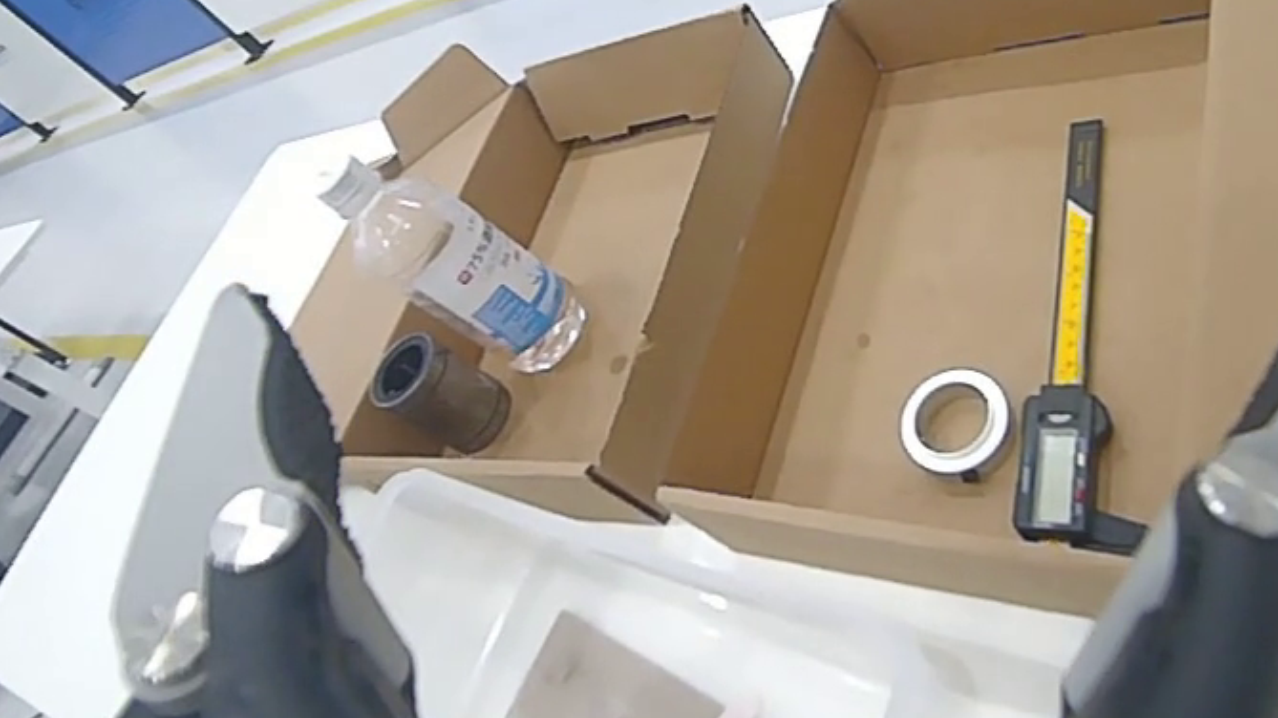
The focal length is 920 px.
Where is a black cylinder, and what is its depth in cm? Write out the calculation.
Location: (421, 379)
Opposite edges: (384, 358), (499, 433)
Span in the image = √((499 − 384)² + (433 − 358)²) = 137 px
Physical span ≈ 8.5 cm
Distance = focal length × physical span / span in the image = 920 × 8.5 / 137 = 57.1 cm
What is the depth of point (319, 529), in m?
0.08
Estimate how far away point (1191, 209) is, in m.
0.42
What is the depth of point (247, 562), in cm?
7.8
